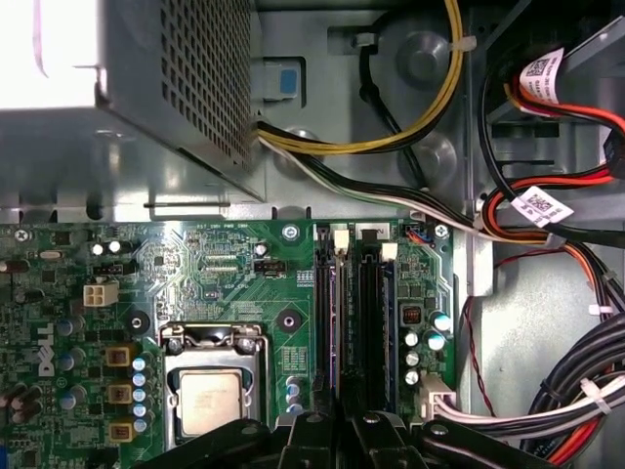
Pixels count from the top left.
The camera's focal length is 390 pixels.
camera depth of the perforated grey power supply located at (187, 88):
0.08 meters
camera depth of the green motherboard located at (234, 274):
0.19 meters
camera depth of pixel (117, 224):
0.19 meters
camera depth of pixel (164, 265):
0.19 meters
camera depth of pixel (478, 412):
0.20 meters
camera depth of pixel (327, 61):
0.20 meters
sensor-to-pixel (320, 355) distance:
0.18 meters
